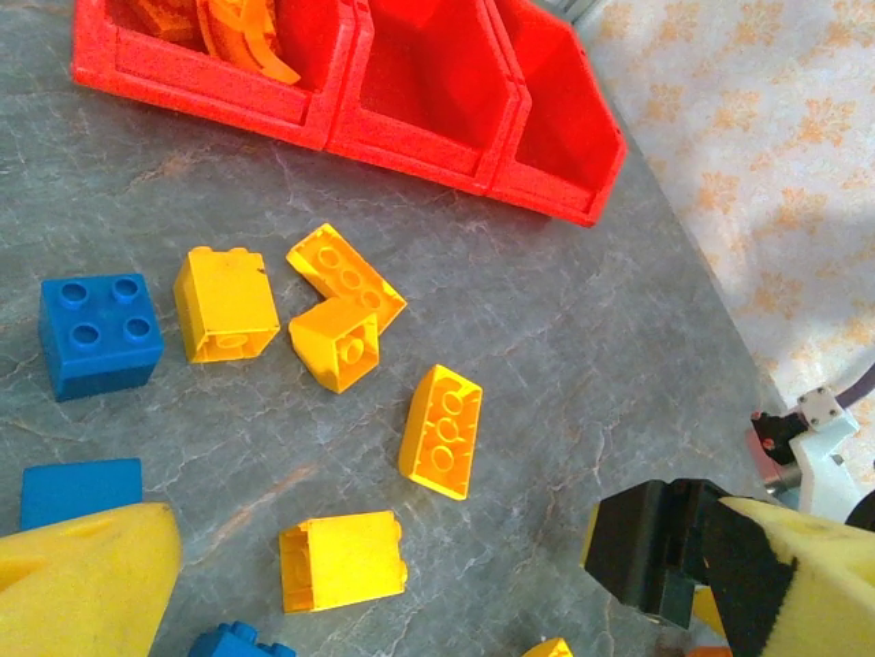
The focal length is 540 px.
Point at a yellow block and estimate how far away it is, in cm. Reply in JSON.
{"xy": [435, 457], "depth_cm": 26.8}
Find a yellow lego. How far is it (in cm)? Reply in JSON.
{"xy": [342, 560], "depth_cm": 20.4}
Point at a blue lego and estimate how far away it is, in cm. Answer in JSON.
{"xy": [101, 341], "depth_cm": 18.1}
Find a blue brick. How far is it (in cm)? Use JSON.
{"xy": [62, 492], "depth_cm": 16.4}
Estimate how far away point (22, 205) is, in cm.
22.3
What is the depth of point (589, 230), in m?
0.496
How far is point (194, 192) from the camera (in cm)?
27.4
